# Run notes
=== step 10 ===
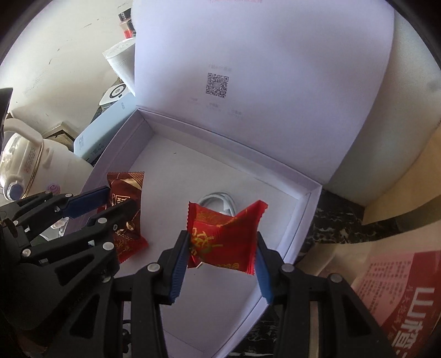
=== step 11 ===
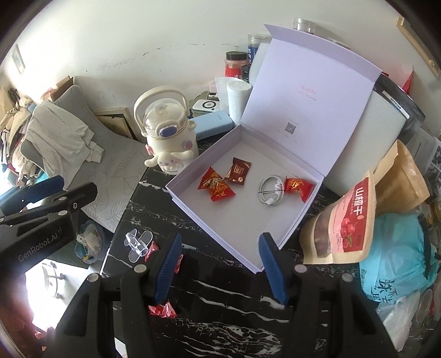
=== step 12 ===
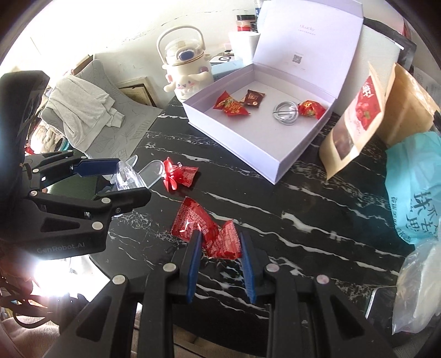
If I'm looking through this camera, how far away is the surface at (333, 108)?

Around 10.2 in

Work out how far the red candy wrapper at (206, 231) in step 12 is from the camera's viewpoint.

Around 4.8 in

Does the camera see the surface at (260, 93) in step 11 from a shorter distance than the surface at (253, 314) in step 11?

No

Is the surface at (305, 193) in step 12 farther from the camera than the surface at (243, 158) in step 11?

No

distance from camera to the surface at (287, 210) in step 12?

Around 9.0 in

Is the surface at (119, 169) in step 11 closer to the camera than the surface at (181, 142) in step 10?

No

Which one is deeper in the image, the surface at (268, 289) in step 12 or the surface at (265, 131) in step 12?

The surface at (265, 131) in step 12

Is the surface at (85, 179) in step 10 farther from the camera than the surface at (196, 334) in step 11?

No

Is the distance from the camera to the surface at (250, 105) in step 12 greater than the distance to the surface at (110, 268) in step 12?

Yes

